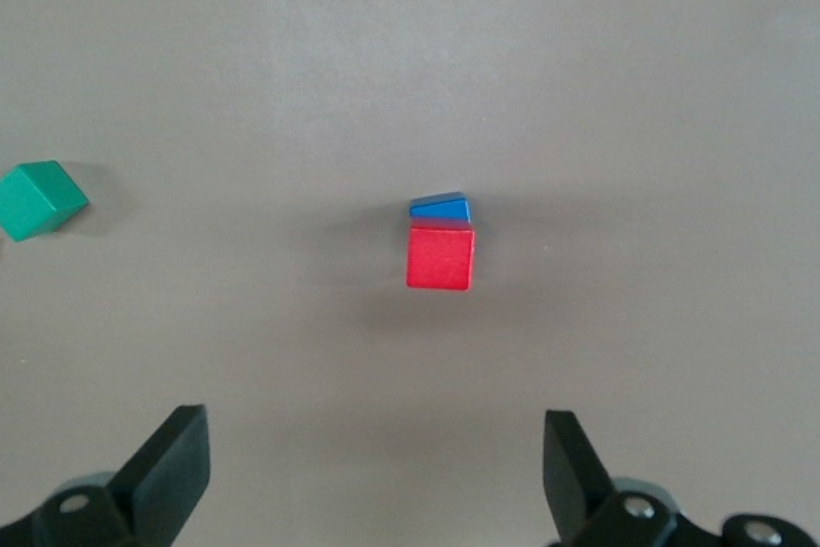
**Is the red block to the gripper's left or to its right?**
My answer: right.

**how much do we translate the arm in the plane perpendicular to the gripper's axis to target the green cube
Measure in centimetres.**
The offset is 30.9cm to the left and 3.7cm up.

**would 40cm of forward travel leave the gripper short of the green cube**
No.

